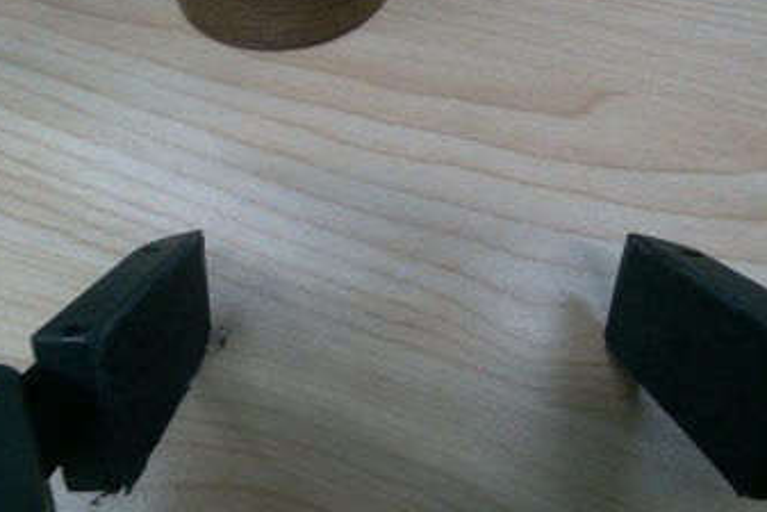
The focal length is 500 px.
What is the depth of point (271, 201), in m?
0.117
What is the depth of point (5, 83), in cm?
13.5
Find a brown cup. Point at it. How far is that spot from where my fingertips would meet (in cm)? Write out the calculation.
Where the fingertips would meet: pixel (398, 267), depth ≈ 11.2 cm
Brown cup: pixel (260, 5), depth ≈ 12.6 cm
Ahead = object depth - fingertip depth = 12.6 - 11.2 = 1.4 cm
Right of the fingertips ≈ -3.4 cm
Down from the fingertips ≈ -6.6 cm
Total distance = √(ahead² + right² + down²) = √(1.4² + (-3.4)² + (-6.6)²) = 7.6 cm
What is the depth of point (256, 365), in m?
0.099
